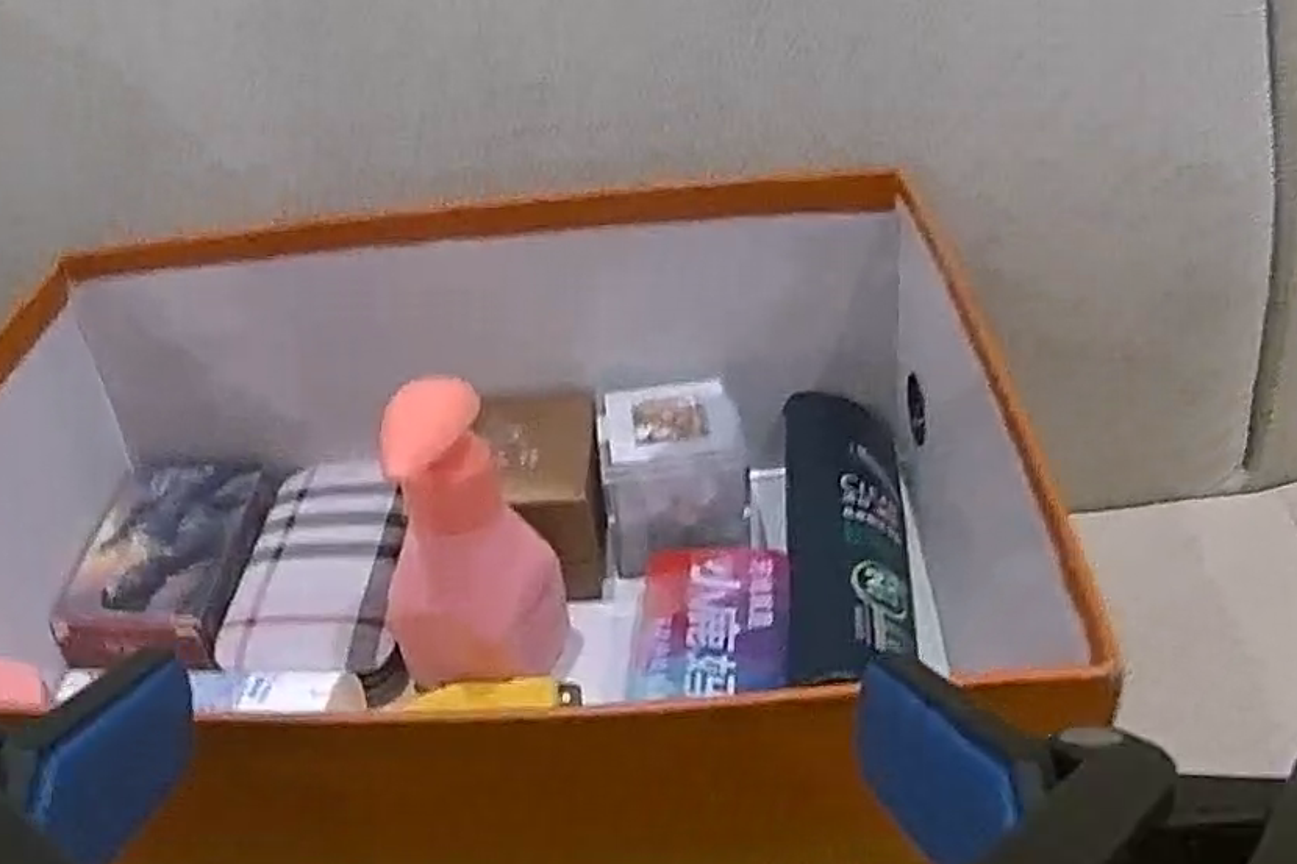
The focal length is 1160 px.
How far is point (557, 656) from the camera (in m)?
0.352
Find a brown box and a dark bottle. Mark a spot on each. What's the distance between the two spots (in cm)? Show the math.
Brown box: pixel (550, 469), depth ~ 36.8 cm
Dark bottle: pixel (847, 539), depth ~ 34.0 cm
Gap in the image plane ~ 9.2 cm
Depth gap = 36.8 - 34.0 = 2.8 cm
Total distance = sqrt(gap in the image plane**2 + depth gap**2) = sqrt(9.2**2 + 2.8**2) = 9.6 cm
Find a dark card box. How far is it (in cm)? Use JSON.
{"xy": [160, 547], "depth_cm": 39.4}
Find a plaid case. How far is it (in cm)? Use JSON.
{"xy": [316, 563], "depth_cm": 38.2}
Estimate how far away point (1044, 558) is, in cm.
22.0
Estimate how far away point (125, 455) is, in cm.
43.2
